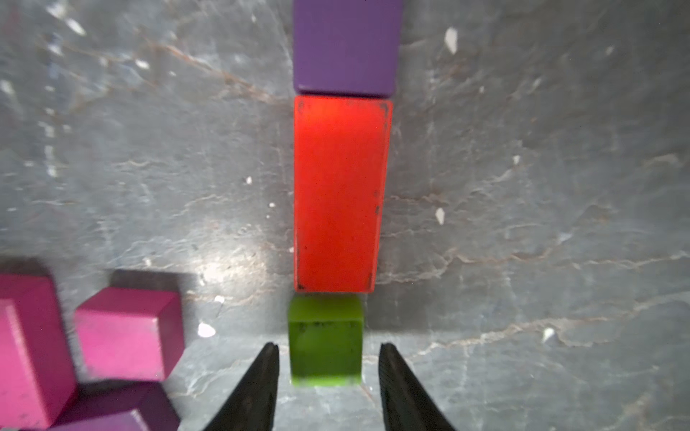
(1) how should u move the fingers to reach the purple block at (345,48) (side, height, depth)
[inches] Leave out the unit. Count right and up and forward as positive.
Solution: +0.1, +3.8, +0.6
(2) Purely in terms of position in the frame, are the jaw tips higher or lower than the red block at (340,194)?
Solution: lower
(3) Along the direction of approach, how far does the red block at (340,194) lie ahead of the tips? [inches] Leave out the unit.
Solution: 0.4
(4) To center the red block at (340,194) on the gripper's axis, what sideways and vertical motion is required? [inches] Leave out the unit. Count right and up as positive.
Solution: +0.1, +2.3
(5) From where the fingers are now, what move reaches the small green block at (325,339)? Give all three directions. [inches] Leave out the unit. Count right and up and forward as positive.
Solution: -0.1, +0.3, +0.0
